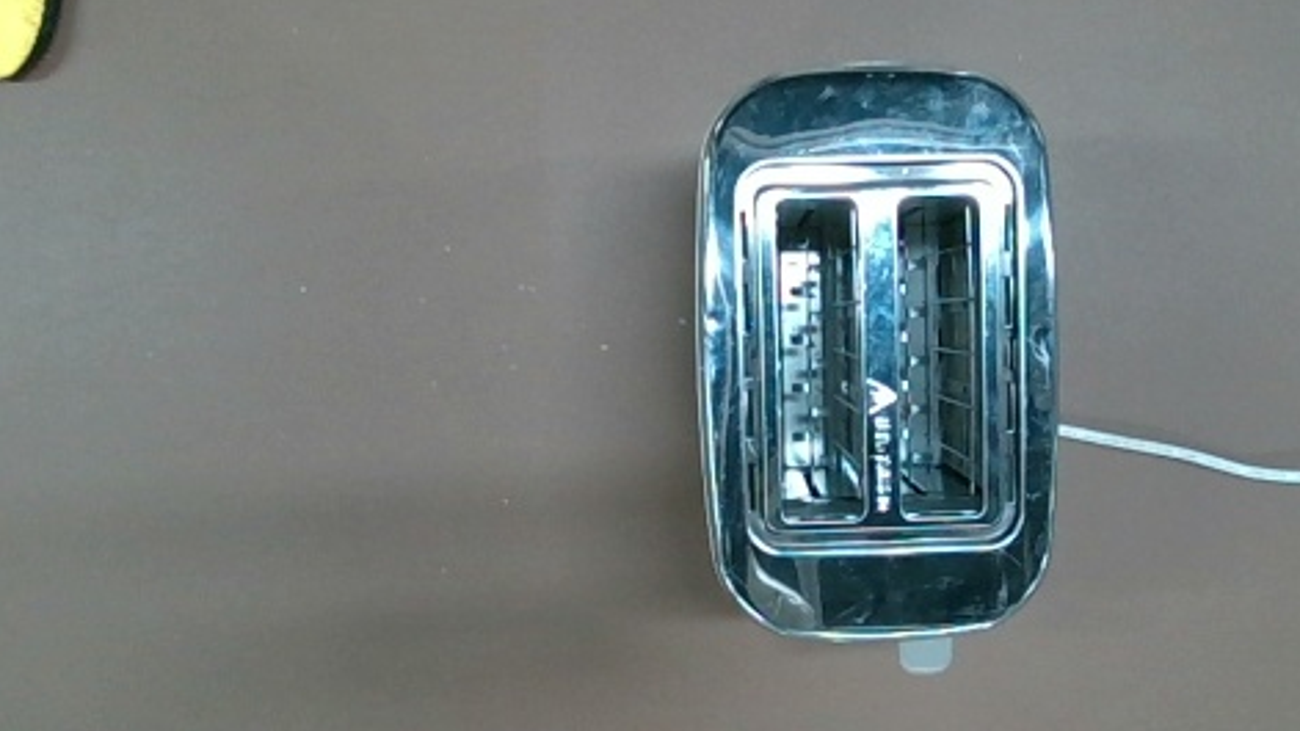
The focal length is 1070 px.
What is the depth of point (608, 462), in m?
0.64
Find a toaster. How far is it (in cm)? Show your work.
Pixel: (873, 318)
Endpoints: (876, 67), (876, 638)
Apparent size = 638 - 67 = 571 px
Physical size ≈ 24.5 cm
Depth = focal length * physical size / apparent size = 1070 * 24.5 / 571 = 45.9 cm
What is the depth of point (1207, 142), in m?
0.63
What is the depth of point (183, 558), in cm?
63.8
